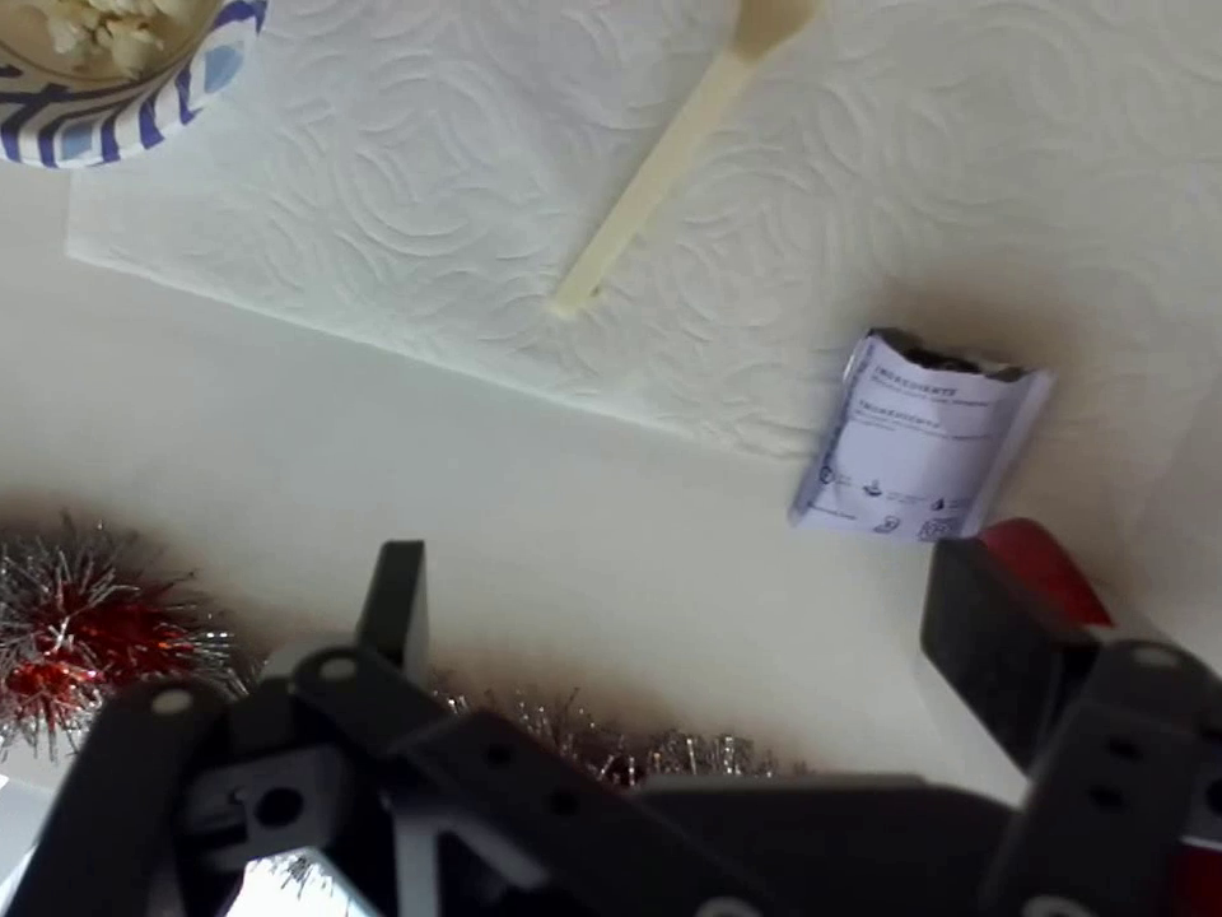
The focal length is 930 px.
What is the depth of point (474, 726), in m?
0.096
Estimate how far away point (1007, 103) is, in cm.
26.3
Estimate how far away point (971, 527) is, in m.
0.307
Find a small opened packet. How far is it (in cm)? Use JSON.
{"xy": [918, 446], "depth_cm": 28.6}
